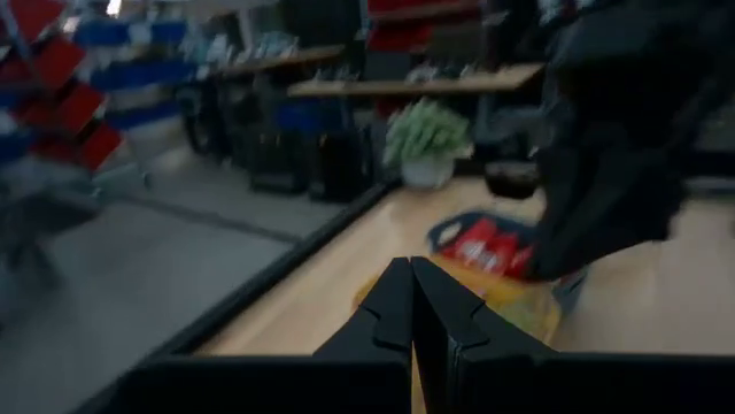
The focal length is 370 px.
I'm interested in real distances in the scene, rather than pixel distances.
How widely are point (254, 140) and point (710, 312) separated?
2905mm

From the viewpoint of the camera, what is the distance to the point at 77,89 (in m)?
2.919

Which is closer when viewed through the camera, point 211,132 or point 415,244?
point 415,244

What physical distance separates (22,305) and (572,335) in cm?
264.9

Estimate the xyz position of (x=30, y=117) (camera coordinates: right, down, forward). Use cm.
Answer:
(-278.1, -75.6, 301.5)

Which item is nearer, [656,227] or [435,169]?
[656,227]

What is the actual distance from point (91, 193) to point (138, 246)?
4.680ft

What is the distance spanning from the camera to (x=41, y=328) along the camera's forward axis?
1775 mm

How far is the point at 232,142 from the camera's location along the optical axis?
12.014 feet

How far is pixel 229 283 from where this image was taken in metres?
1.943

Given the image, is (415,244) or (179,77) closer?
(415,244)

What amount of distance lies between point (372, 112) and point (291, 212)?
4.771 ft

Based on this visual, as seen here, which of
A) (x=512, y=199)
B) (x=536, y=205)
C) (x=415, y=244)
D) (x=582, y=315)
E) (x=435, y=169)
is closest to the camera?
(x=512, y=199)

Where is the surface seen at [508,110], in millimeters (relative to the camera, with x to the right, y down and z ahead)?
(1220, -876, 3273)

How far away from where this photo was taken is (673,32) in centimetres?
17.2

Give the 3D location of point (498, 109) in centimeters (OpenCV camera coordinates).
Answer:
(115.6, -89.9, 332.4)

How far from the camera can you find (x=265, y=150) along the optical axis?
2.878 meters

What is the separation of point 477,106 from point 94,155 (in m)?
3.078

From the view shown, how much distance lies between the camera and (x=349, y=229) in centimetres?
57.2

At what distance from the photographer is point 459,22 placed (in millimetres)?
3108

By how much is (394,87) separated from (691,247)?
2182mm

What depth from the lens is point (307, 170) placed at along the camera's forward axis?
2.792 m

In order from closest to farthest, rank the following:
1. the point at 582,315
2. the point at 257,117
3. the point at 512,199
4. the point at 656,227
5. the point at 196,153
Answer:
the point at 656,227
the point at 512,199
the point at 582,315
the point at 257,117
the point at 196,153
